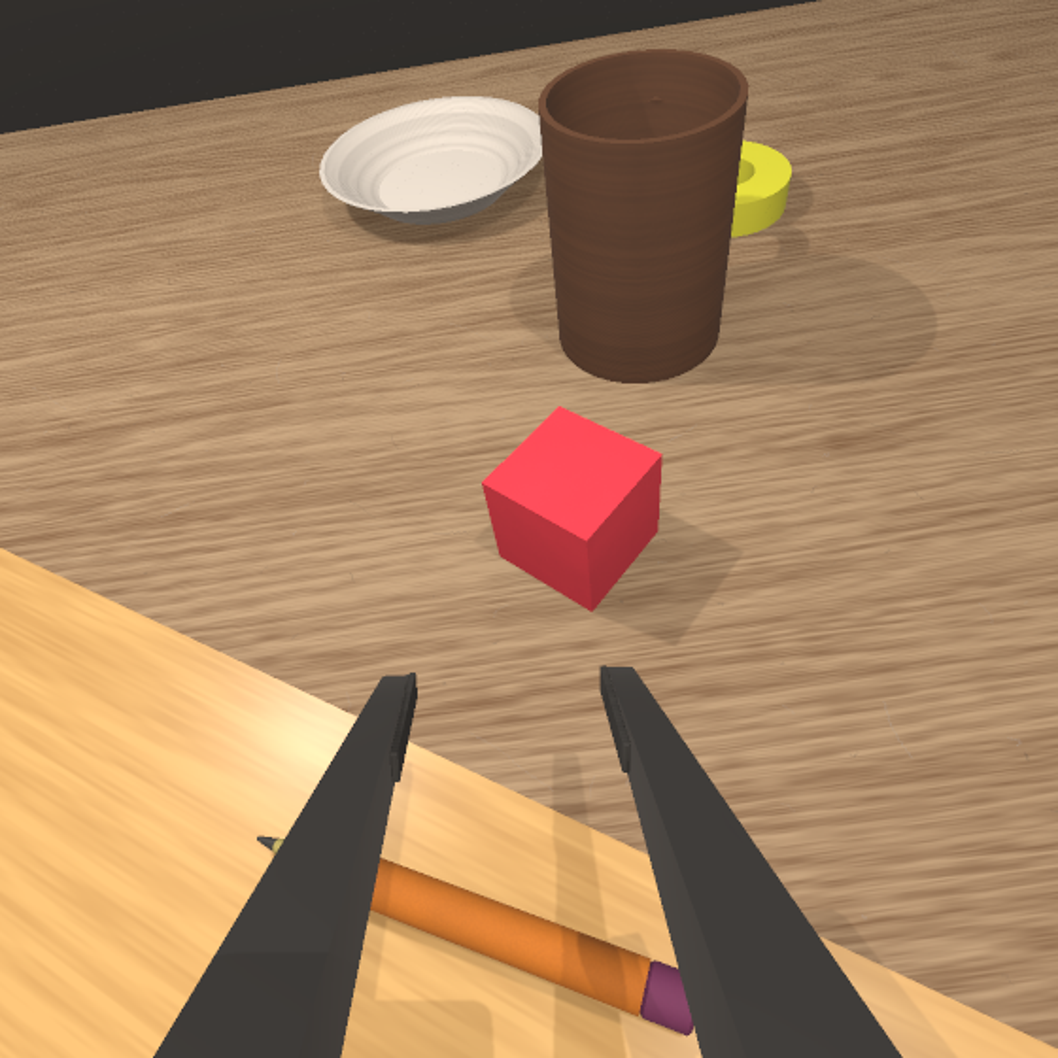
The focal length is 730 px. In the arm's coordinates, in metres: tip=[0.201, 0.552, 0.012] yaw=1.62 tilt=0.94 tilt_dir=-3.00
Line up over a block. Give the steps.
Block: pixel (575, 505)
Going straight down, the gripper lands at: (540, 787)
Offset right in the image ≈ 0.021 m
Offset up in the image ≈ 0.077 m
Image right, in the arm's axes = (cos(yaw), sin(yaw)) = (cos(1.62), sin(1.62)) = (-0.049, 0.999)
Image up, in the arm's axes = (-sin(yaw), cos(yaw)) = (-0.999, -0.049)
Move = offset right × image right + offset up × image up = 0.021 × (-0.049, 0.999) + 0.077 × (-0.999, -0.049) = (-0.078, 0.017) m
New position = tip + move = (0.201, 0.552) + (-0.078, 0.017) = (0.123, 0.569) m
Length of the move = √((-0.078)² + 0.017²) = 0.080 m
Lined up before the move (within 0.02 m)? 0.080 ≥ 0.02, so no
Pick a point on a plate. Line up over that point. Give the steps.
Plate: pixel (433, 157)
Going straight down, the gripper lands at: (540, 787)
Offset right in the image ≈ -0.048 m
Offset up in the image ≈ 0.419 m
Image right, in the arm's axes = (cos(yaw), sin(yaw)) = (cos(1.62), sin(1.62)) = (-0.049, 0.999)
Image up, in the arm's axes = (-sin(yaw), cos(yaw)) = (-0.999, -0.049)
Move = offset right × image right + offset up × image up = -0.048 × (-0.049, 0.999) + 0.419 × (-0.999, -0.049) = (-0.416, -0.068) m
New position = tip + move = (0.201, 0.552) + (-0.416, -0.068) = (-0.215, 0.484) m
Length of the move = √((-0.416)² + (-0.068)²) = 0.422 m
Lined up before the move (within 0.02 m)? 0.422 ≥ 0.02, so no
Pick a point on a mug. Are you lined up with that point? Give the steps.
Mug: pixel (641, 206)
Going straight down, the gripper lands at: (540, 787)
Offset right in the image ≈ 0.056 m
Offset up in the image ≈ 0.182 m
Image right, in the arm's axes = (cos(yaw), sin(yaw)) = (cos(1.62), sin(1.62)) = (-0.049, 0.999)
Image up, in the arm's axes = (-sin(yaw), cos(yaw)) = (-0.999, -0.049)
Move = offset right × image right + offset up × image up = 0.056 × (-0.049, 0.999) + 0.182 × (-0.999, -0.049) = (-0.185, 0.047) m
New position = tip + move = (0.201, 0.552) + (-0.185, 0.047) = (0.016, 0.599) m
Length of the move = √((-0.185)² + 0.047²) = 0.191 m
Lined up (within 0.02 m)? 0.191 ≥ 0.02, so no
